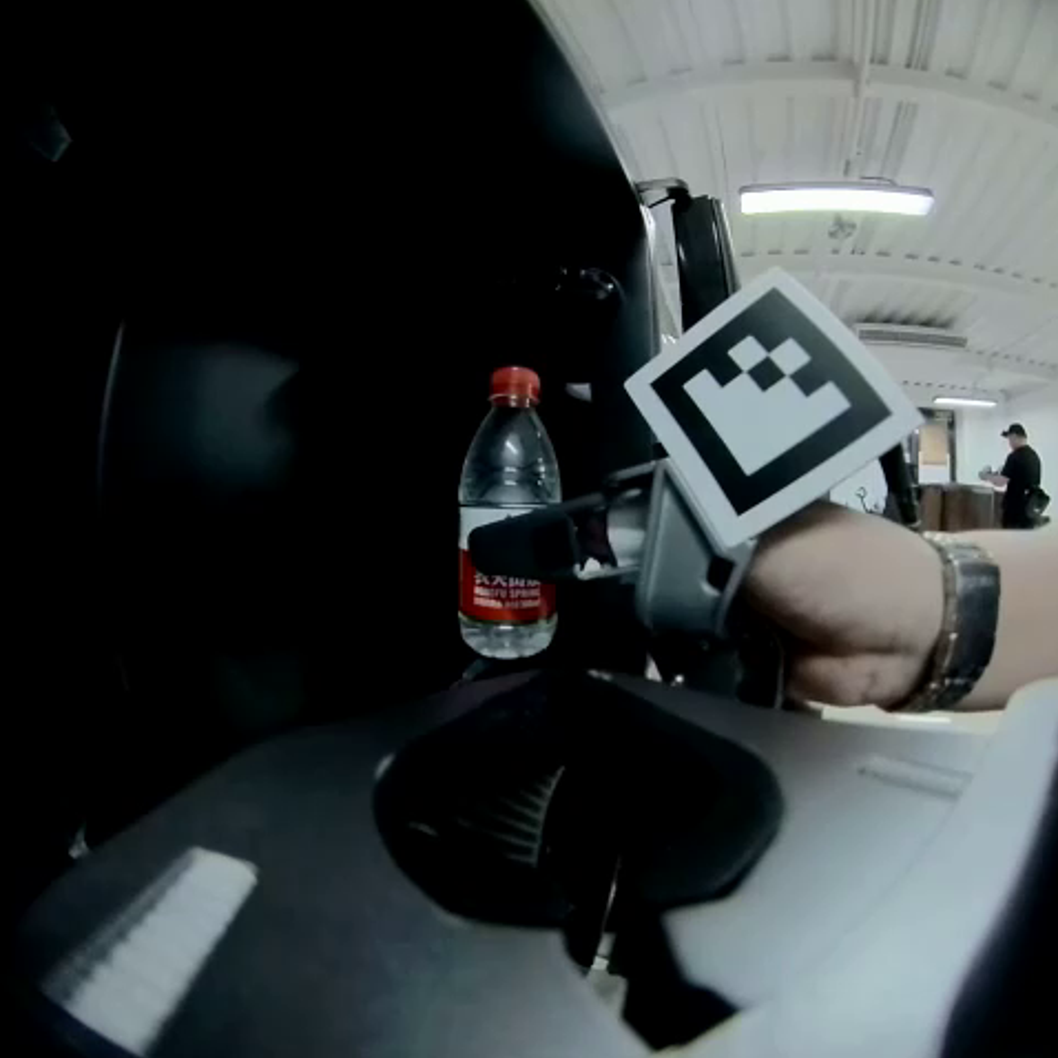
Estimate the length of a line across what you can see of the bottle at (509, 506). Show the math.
Physical size ≈ 17.8 cm
Edge pixels: (509, 368), (509, 658)
Apparent size = 658 - 368 = 290 px
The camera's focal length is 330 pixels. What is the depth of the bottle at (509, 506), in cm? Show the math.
Depth = focal length · physical size / apparent size = 330 · 17.8 / 290 = 20.3 cm
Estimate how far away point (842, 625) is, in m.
0.100
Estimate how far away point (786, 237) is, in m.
1.915
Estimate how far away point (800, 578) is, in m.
0.104
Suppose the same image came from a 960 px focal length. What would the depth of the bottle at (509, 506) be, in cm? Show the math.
Depth = focal length · physical size / apparent size = 960 · 17.8 / 290 = 58.9 cm
